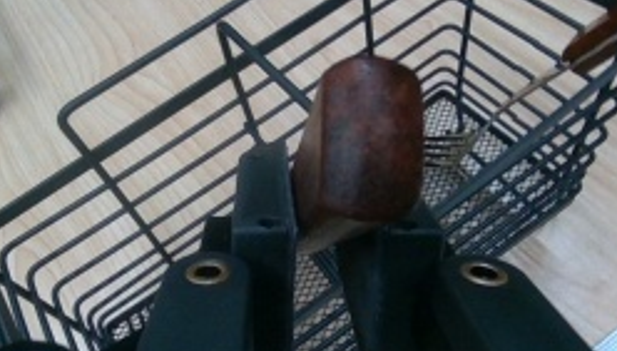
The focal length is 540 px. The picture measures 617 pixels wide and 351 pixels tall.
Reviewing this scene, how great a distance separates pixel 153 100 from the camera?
353mm

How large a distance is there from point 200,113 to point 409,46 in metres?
0.139

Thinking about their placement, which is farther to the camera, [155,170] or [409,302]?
[155,170]

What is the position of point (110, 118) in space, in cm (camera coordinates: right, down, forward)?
(-13.2, -3.8, 34.9)

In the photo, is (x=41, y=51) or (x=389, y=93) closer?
(x=389, y=93)

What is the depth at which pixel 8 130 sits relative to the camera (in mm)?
359

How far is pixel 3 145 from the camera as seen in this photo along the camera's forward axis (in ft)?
1.153

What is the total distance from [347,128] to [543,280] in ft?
0.709

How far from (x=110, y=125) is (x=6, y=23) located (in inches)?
6.80

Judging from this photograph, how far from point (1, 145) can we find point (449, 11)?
31.3cm

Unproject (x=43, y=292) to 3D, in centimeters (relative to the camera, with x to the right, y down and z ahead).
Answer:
(-14.6, 6.5, 28.8)

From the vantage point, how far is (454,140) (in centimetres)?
29.6

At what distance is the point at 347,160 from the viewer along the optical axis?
0.072m

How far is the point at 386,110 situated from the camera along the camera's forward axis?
72 millimetres

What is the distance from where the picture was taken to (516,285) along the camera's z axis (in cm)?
7.2

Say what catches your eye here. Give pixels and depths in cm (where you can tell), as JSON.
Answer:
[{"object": "fork", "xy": [603, 26], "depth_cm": 15.9}, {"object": "wire basket", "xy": [227, 43]}]

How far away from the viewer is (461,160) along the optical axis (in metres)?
0.288

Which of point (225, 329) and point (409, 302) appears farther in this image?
point (409, 302)
